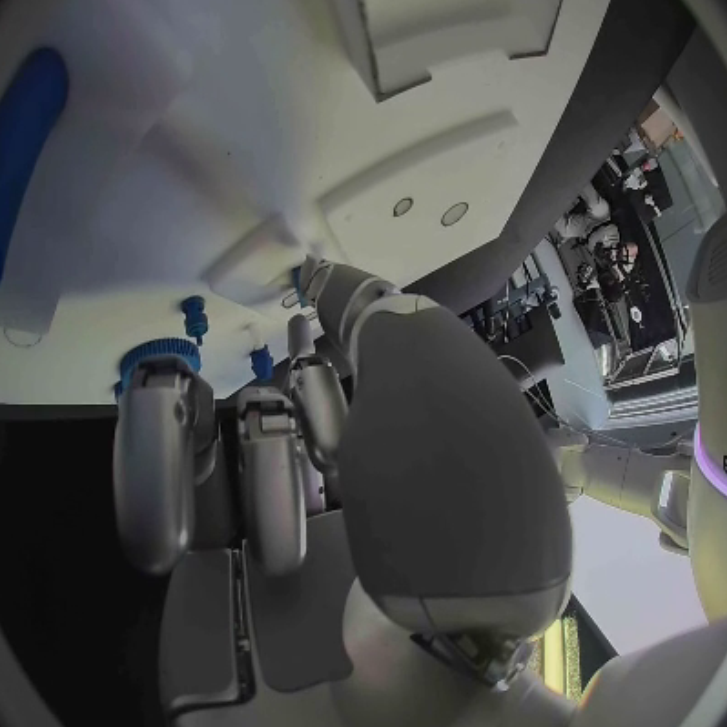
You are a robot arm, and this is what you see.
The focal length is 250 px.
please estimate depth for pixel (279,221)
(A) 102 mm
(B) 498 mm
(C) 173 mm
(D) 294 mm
(A)
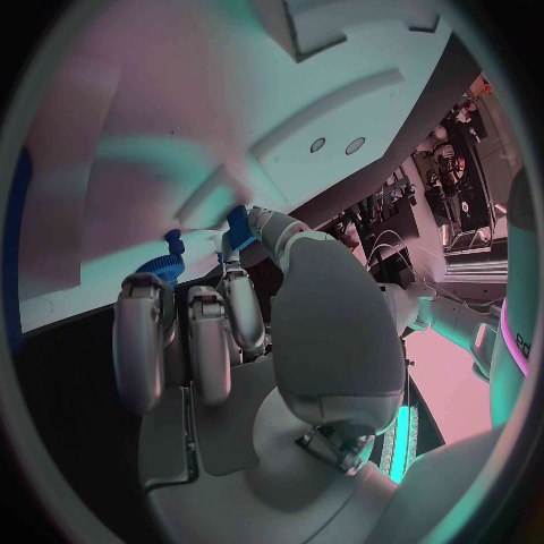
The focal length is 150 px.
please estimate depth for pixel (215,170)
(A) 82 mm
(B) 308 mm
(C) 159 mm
(A)
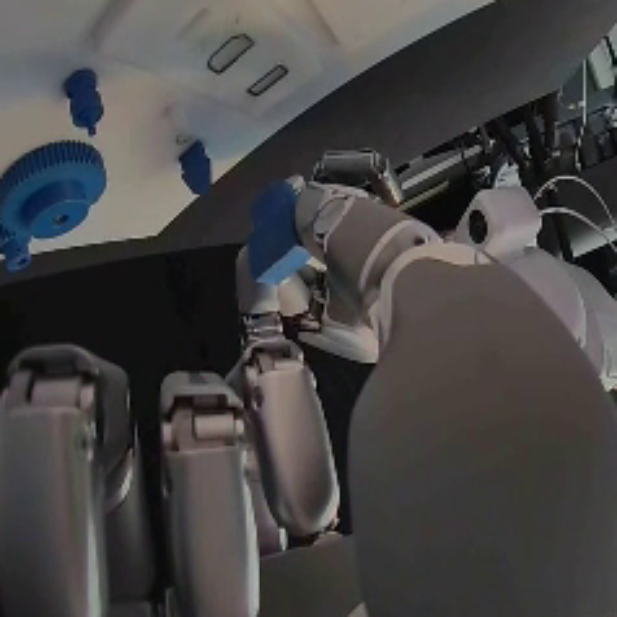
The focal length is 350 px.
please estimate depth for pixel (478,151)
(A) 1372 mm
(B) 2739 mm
(A)
